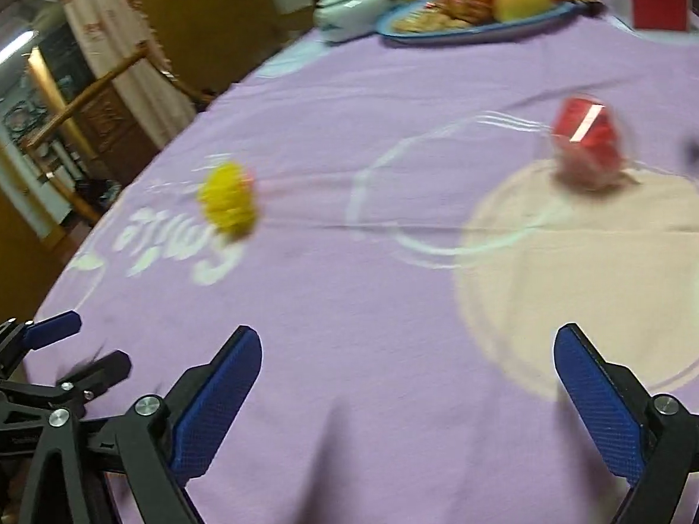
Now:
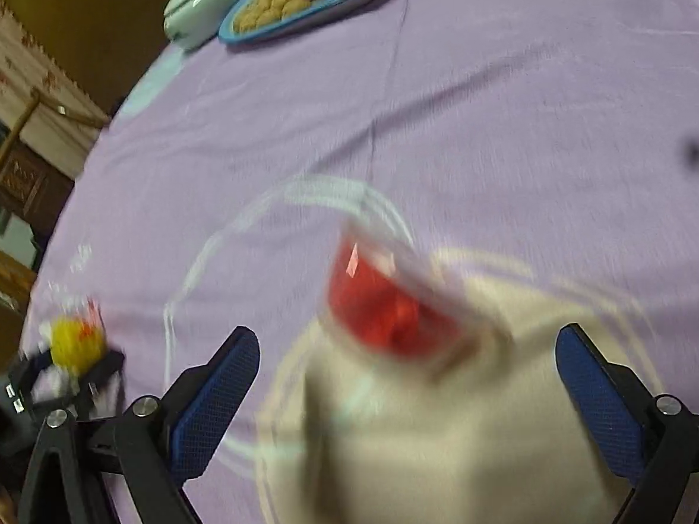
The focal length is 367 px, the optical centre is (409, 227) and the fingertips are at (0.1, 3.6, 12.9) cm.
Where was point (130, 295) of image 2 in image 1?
[310, 170]
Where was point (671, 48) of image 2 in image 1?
out of view
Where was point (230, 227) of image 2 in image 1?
[426, 134]
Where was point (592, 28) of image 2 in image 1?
[668, 73]
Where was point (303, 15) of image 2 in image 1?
[460, 32]
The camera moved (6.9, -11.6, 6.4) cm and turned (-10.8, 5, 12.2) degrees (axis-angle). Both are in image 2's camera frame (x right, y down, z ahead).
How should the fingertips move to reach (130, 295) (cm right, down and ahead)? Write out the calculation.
Match in image 1: (310, 170)
Lens distortion: too large to triangulate
Estimated depth ≈ 18.9 cm
Right of the camera ≈ -18.6 cm
Down from the camera ≈ 4.6 cm
From the fingertips = (right, down, depth) - fingertips = (-18.6, 4.6, 18.9) - (0.1, 3.6, 12.9) = (-18.7, 1.0, 6.0) cm
Between the fingers? no
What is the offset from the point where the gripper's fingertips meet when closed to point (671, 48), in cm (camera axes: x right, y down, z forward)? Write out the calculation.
Match in image 1: out of view, so can't triangulate
Estimated depth ≈ 15.2 cm
Right of the camera ≈ 15.1 cm
Down from the camera ≈ -10.3 cm
From the fingertips = (right, down, depth) - fingertips = (15.1, -10.3, 15.2) - (0.1, 3.6, 12.9) = (15.0, -13.9, 2.3) cm
Between the fingers? no
